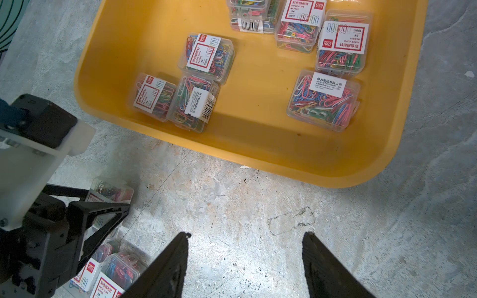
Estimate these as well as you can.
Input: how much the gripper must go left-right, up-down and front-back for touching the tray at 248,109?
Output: The move is 0.3 inches to the right, 1.1 inches up and 6.6 inches forward.
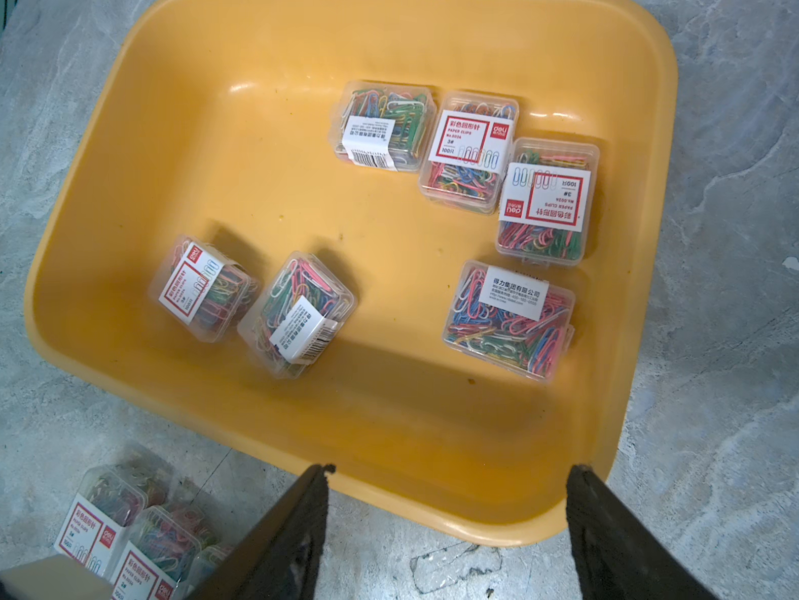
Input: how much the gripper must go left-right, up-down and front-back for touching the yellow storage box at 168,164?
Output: The move is 9.0 inches to the left, 2.0 inches up and 9.2 inches forward.
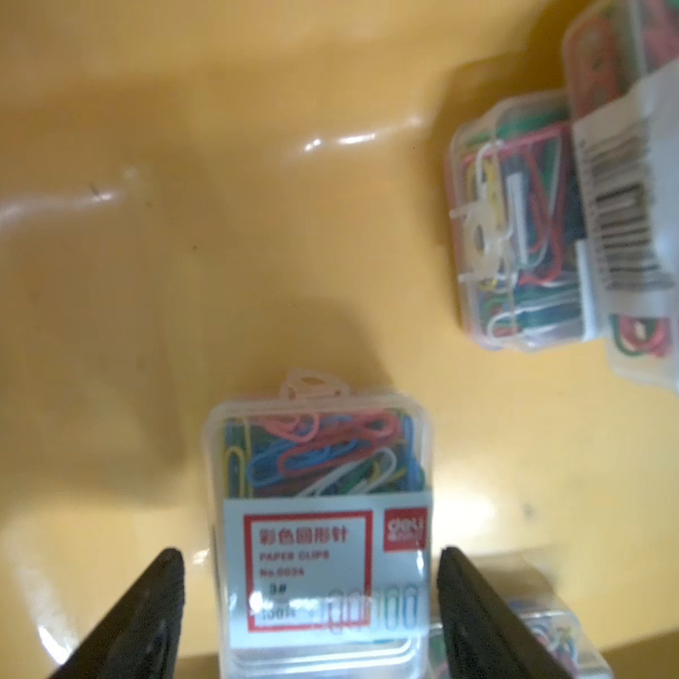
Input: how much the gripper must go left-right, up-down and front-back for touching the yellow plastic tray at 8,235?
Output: The move is 2.8 inches to the left, 2.7 inches up and 1.2 inches forward.
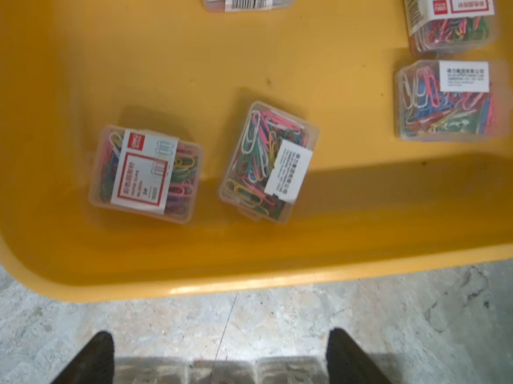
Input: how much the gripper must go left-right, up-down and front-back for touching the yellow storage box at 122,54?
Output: The move is 2.9 inches to the left, 2.4 inches up and 7.0 inches forward.
